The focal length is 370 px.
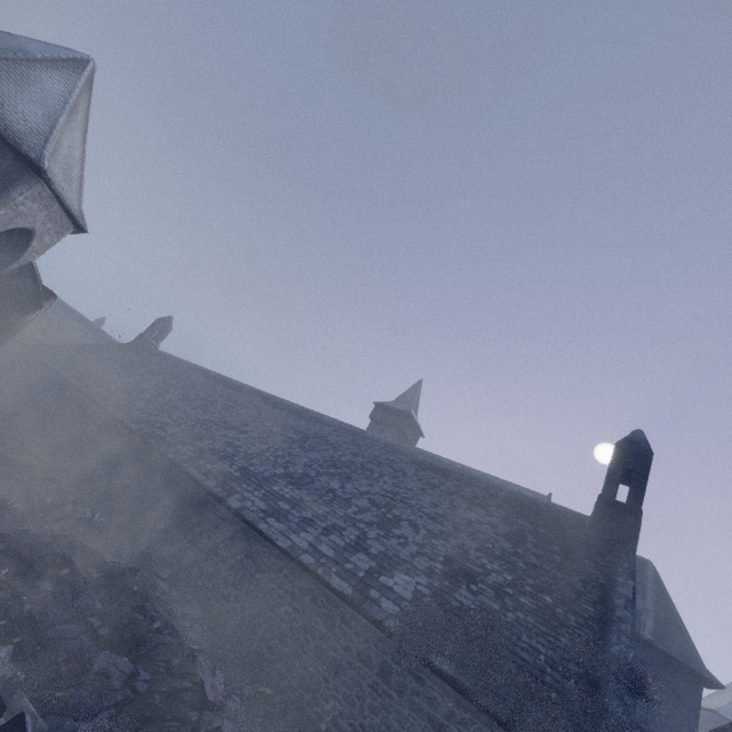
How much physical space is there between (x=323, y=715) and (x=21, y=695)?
606cm

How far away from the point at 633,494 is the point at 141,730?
587 inches

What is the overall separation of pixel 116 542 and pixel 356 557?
7.64 meters

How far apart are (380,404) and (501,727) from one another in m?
28.0

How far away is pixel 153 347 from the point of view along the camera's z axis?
38.8 metres

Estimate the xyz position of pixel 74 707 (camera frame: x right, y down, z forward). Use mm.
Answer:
(-3989, 4679, 5016)

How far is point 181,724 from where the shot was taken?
17.9ft

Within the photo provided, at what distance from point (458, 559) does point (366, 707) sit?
4.35 m

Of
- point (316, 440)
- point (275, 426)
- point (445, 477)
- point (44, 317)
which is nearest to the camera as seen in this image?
point (445, 477)

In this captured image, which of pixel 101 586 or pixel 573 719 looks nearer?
pixel 573 719

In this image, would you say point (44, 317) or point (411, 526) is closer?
point (411, 526)

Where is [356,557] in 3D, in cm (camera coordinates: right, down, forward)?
(-28, 555, 1060)

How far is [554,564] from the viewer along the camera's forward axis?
434 inches

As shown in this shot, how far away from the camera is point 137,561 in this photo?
11562mm

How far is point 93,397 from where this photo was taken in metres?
21.5

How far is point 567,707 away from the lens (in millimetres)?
7121

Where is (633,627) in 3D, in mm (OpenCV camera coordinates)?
(6436, 6298, 8820)

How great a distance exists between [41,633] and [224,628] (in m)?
5.41

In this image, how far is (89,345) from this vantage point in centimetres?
3525

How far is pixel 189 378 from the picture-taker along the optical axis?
28172mm

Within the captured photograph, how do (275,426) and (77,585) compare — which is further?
(275,426)

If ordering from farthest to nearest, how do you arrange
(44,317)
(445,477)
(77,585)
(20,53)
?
(44,317) > (445,477) > (20,53) > (77,585)

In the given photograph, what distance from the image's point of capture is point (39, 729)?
176 inches
